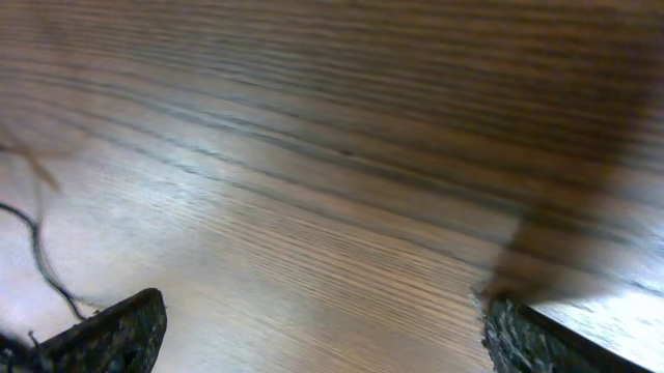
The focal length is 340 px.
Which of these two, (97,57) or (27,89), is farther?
(27,89)

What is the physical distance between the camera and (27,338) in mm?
365

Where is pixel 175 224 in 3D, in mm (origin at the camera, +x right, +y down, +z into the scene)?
(-68, 17, 148)

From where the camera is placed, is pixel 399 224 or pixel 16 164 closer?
pixel 399 224

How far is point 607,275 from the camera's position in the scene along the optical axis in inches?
3.13

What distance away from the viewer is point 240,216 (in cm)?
12.7

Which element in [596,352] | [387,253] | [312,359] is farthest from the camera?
[312,359]

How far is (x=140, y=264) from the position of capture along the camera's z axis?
0.179 metres

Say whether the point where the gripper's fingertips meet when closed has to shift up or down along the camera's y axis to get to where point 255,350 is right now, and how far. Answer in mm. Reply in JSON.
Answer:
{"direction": "down", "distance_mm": 47}

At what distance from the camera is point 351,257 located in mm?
112

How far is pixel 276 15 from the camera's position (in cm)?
8.7

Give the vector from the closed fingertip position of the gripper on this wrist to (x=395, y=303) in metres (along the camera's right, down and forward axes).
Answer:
(0.022, 0.004, 0.017)

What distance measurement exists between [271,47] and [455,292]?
0.089m

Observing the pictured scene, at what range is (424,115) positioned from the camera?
82 mm

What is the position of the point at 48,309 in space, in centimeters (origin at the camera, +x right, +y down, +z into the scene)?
(-24.1, 10.6, 28.6)

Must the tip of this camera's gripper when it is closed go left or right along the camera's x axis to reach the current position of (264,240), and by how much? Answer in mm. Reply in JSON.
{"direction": "left", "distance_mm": 24}

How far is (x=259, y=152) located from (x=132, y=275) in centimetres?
13.3

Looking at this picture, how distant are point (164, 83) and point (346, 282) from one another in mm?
93

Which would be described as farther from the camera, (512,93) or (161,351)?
(161,351)

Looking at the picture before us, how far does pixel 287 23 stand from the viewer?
87 mm

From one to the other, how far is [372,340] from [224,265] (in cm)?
6.9

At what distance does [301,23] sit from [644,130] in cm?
7.8

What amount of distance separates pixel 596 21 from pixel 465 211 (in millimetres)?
48

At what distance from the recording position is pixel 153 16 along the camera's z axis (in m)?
0.104

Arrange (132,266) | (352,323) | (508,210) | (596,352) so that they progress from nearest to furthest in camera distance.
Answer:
(596,352) < (508,210) < (352,323) < (132,266)

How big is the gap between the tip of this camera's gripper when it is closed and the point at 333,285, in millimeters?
27

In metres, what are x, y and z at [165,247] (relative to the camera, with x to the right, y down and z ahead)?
(-0.078, 0.029, 0.160)
